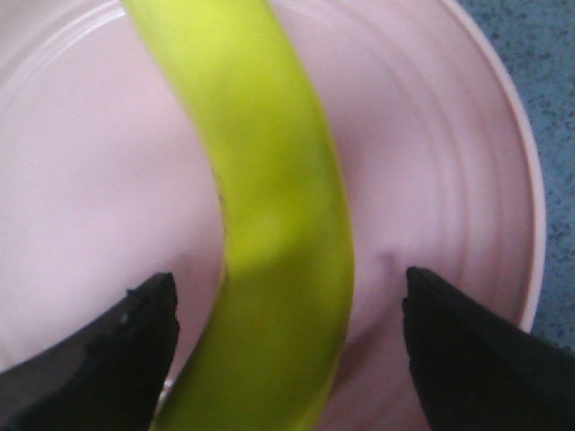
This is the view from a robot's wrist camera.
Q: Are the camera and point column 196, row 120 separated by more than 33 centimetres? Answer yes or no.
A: no
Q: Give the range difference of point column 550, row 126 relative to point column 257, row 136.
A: 2.3 centimetres farther.
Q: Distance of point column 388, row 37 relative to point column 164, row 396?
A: About 13.7 centimetres apart.
